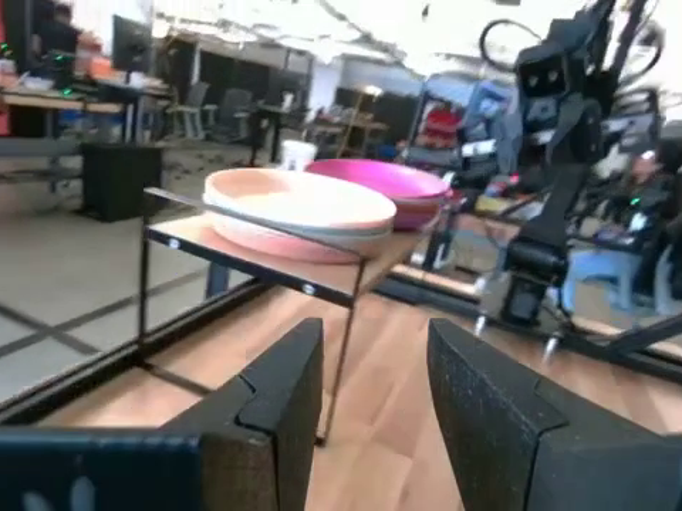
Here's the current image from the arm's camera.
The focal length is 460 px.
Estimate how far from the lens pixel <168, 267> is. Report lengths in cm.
300.3

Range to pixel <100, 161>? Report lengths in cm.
348.6

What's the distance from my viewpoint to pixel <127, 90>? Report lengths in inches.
158.0

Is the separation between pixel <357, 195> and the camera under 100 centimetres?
Yep

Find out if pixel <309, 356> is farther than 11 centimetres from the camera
Nope

